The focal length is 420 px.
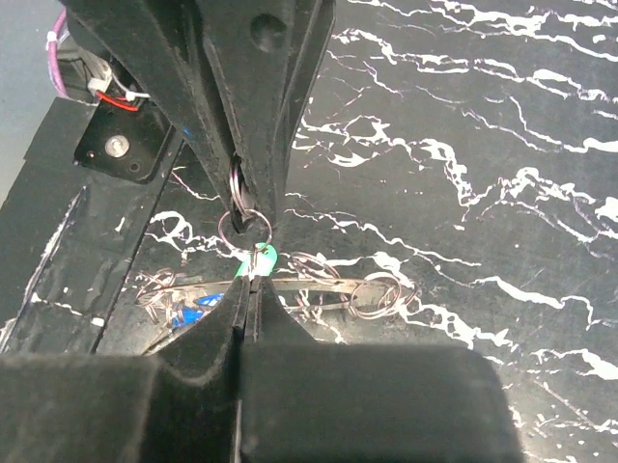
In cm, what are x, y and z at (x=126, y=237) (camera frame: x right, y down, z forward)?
(-14.4, 0.5, 31.9)

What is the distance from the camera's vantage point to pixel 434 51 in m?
0.384

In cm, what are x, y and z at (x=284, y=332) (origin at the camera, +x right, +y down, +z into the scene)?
(-0.5, 2.2, 9.0)

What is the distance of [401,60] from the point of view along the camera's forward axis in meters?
0.380

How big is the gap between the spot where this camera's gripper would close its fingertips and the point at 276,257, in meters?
0.170

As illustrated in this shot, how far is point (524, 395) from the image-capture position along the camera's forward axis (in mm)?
33

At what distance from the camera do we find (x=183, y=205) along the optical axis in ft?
1.073

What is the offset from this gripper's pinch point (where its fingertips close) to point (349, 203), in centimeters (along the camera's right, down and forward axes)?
(5.2, -4.1, 18.7)

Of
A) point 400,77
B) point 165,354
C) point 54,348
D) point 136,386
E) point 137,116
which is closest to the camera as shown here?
point 136,386

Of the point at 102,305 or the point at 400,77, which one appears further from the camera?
the point at 400,77

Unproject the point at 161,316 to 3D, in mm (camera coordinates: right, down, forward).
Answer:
(-109, 63, 300)

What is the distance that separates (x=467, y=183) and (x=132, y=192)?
270mm

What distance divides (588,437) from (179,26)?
1.131 ft

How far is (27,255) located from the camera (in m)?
0.307

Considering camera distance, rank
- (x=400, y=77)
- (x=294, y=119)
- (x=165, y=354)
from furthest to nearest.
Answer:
1. (x=400, y=77)
2. (x=294, y=119)
3. (x=165, y=354)

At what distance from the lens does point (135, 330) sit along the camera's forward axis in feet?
0.967

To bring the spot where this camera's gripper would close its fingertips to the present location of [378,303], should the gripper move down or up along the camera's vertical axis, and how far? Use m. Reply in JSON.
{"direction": "down", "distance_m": 0.034}

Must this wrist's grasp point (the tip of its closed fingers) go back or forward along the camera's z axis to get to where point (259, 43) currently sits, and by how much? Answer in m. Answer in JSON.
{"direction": "back", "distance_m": 0.057}

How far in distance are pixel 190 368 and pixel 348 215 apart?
270 millimetres

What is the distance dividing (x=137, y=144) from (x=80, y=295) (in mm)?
131

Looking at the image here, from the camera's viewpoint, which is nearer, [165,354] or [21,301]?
[165,354]

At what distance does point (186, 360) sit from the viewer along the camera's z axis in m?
0.073

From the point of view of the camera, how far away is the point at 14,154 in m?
0.333

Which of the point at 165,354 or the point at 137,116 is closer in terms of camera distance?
the point at 165,354

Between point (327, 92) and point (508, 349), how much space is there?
0.247m

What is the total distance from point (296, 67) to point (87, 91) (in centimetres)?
30.3

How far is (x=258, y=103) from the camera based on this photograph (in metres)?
0.105
